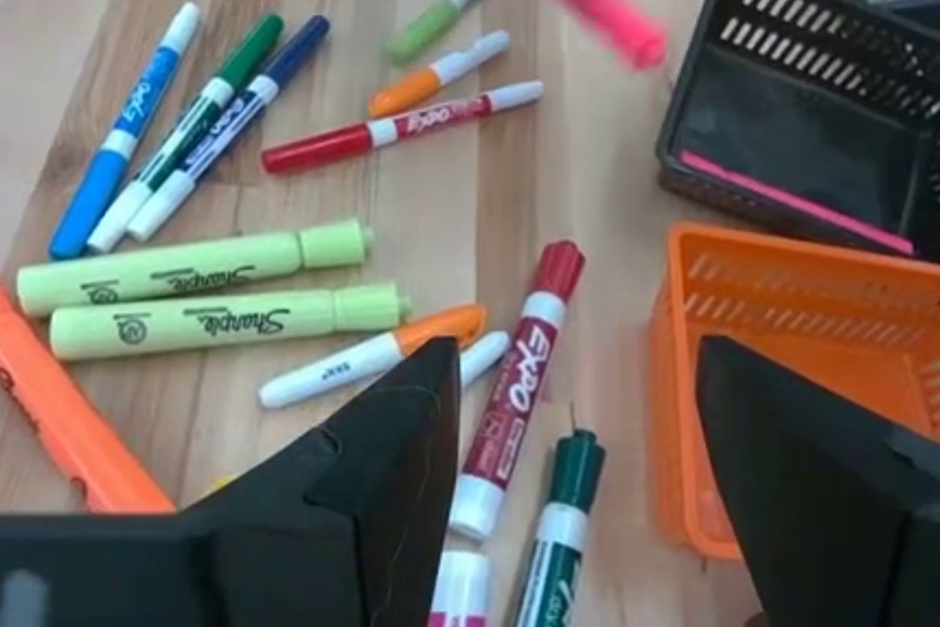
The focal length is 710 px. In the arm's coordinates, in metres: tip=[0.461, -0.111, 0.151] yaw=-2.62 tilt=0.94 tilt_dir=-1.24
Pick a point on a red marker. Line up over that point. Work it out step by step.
Red marker: pixel (529, 362)
Spot straight below the gripper: (427, 531)
Offset right in the picture ~ 0.032 m
Offset up in the picture ~ 0.057 m
Picture right, in the arm's axes = (cos(yaw), sin(yaw)) = (cos(-2.62), sin(-2.62)) = (-0.867, -0.498)
Picture up, in the arm's axes = (-sin(yaw), cos(yaw)) = (0.498, -0.867)
Move = offset right * picture right + offset up * picture up = 0.032 * (-0.867, -0.498) + 0.057 * (0.498, -0.867) = (0.001, -0.065) m
New position = tip + move = (0.461, -0.111) + (0.001, -0.065) = (0.462, -0.176) m
Length of the move = sqrt(0.001**2 + (-0.065)**2) = 0.065 m
Lined up already (within 0.02 m)? 0.065 >= 0.02, so no
